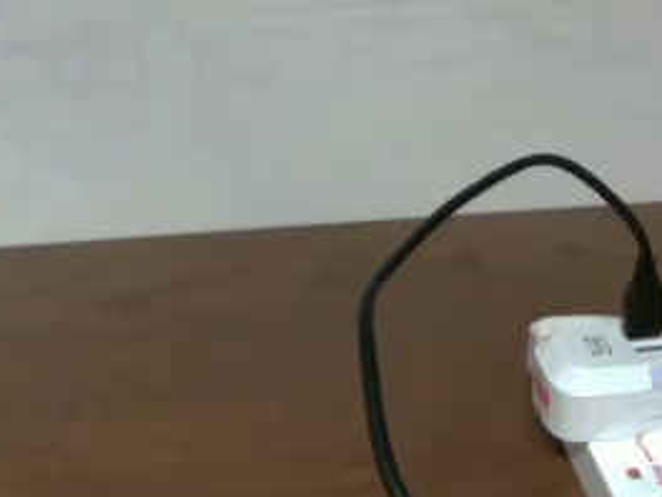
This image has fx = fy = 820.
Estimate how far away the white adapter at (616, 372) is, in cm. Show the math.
True span ≈ 5.1 cm
Edges: (616, 320), (616, 438)
Span in the image = 438 - 320 = 118 px
Depth = focal length · true span / span in the image = 820 · 5.1 / 118 = 35.4 cm
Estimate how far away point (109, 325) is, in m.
0.508
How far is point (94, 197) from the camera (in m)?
0.603
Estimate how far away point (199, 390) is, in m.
0.441
